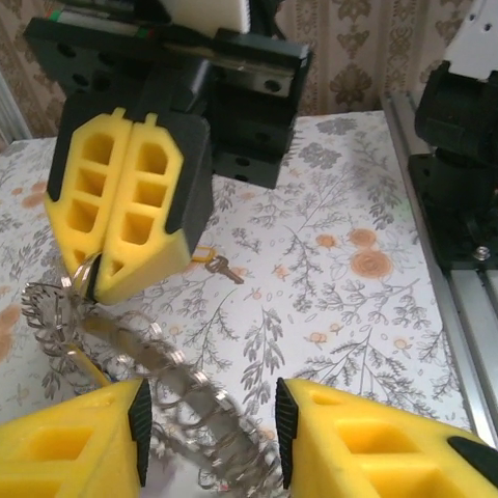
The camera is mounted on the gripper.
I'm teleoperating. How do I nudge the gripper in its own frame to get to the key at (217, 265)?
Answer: Right: 1.0 cm, down: 14.0 cm, forward: 32.7 cm
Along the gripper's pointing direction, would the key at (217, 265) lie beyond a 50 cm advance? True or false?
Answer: False
